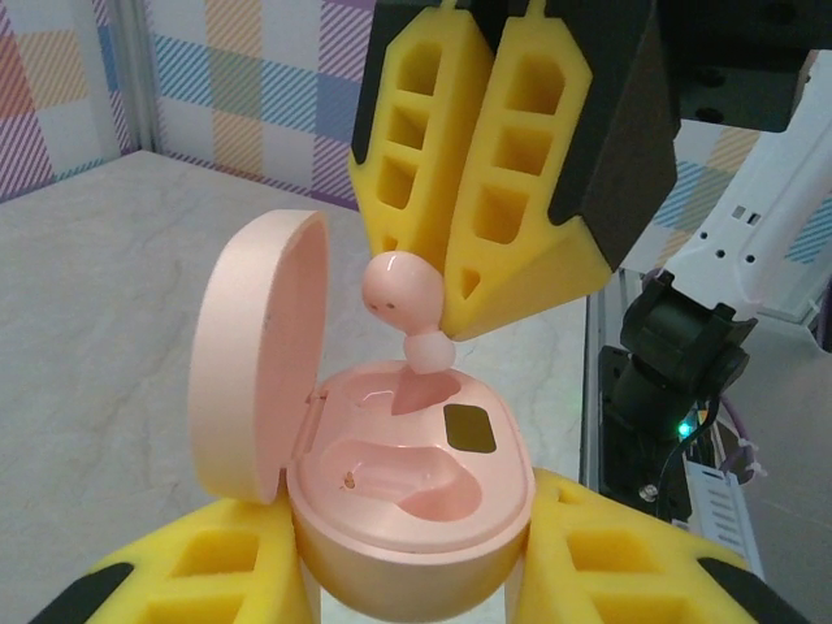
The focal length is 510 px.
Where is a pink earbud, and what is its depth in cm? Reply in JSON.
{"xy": [403, 289], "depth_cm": 9.8}
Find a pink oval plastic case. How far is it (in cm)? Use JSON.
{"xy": [406, 467], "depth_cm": 8.1}
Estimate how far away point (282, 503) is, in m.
0.073
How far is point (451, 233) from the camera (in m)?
0.103
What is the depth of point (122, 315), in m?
0.486
